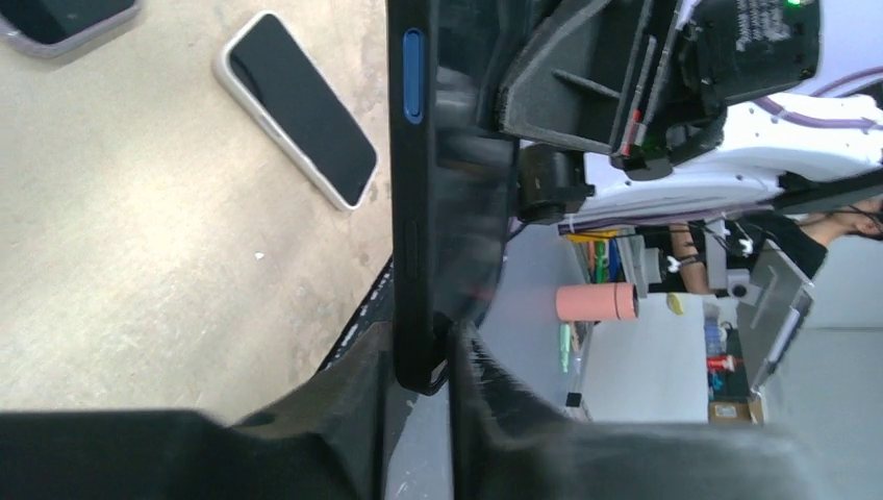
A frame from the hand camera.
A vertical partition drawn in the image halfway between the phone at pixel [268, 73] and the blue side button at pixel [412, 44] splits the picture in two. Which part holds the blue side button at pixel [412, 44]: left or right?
Right
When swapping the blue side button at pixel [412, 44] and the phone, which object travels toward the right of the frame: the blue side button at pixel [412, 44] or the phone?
The phone
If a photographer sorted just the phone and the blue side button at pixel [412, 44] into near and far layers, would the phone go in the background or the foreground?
The background
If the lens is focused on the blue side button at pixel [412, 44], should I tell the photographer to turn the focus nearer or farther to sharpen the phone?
Farther
